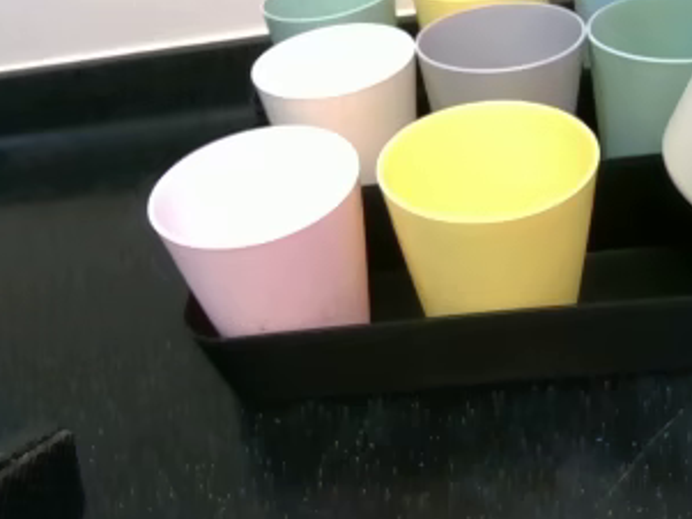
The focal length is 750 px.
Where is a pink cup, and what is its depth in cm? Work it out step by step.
Position in the image: (256, 198)
Opposite edges: (247, 131), (268, 332)
Apparent span = sqrt((268 - 247)^2 + (332 - 131)^2) = 202 px
Physical span ≈ 8.3 cm
Depth = focal length * physical span / apparent span = 750 * 8.3 / 202 = 30.8 cm
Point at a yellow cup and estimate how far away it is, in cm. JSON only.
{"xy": [486, 171], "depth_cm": 31.7}
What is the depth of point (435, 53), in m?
0.378
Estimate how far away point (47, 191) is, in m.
0.480
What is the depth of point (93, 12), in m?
0.536
